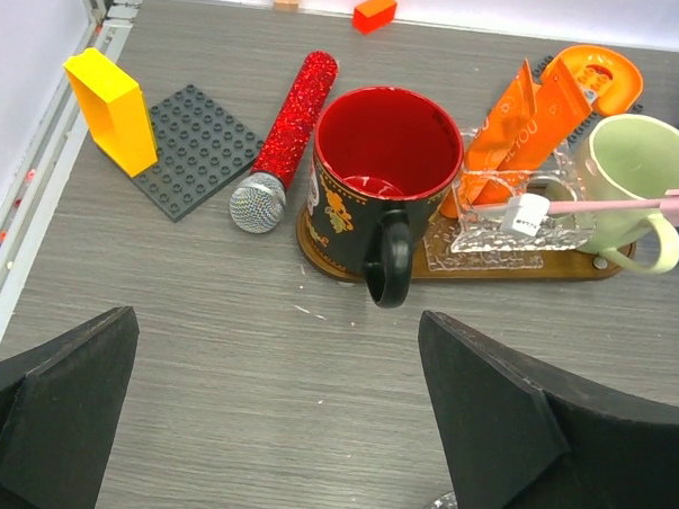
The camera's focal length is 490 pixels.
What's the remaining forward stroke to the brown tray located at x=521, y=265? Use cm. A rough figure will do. 18 cm
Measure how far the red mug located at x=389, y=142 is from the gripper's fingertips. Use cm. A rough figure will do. 29 cm
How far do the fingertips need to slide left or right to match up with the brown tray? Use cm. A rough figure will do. 21 cm right
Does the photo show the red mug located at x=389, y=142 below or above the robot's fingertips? above
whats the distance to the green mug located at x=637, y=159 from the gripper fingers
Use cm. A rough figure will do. 41 cm
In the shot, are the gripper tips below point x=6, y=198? yes
